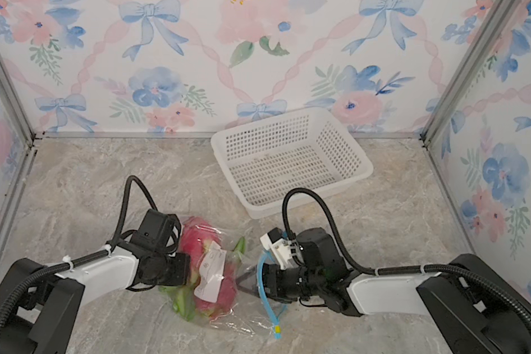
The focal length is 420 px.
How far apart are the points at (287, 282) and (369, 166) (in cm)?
39.8
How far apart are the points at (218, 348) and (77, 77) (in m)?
0.759
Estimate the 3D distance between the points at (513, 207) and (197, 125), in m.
0.798
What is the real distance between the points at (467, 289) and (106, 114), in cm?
96.6
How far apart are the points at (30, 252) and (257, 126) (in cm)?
65.0
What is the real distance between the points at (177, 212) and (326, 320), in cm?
42.6
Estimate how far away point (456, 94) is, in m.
1.105
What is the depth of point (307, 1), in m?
0.954
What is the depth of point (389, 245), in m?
1.003
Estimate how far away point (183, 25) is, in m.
1.005
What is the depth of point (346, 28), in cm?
100.9
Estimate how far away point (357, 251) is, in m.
0.993
